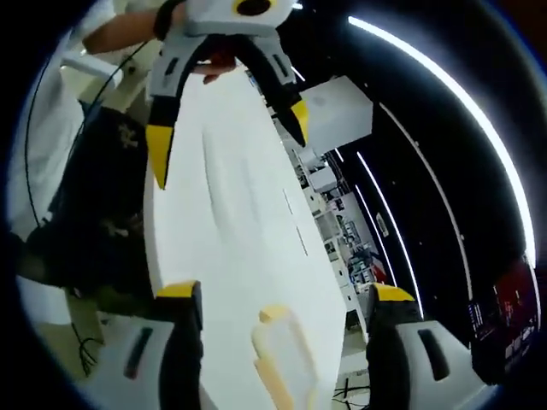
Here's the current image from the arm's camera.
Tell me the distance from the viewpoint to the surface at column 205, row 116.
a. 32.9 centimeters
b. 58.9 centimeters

a. 32.9 centimeters

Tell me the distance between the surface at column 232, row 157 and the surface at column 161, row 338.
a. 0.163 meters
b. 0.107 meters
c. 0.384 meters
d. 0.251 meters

c. 0.384 meters

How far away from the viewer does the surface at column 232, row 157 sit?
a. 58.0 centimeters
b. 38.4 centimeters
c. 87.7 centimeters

b. 38.4 centimeters

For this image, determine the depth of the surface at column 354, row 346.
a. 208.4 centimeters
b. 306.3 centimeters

a. 208.4 centimeters

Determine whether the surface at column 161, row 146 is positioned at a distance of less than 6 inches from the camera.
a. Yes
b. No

a. Yes

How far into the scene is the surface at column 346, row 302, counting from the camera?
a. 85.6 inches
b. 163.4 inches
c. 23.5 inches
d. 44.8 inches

a. 85.6 inches

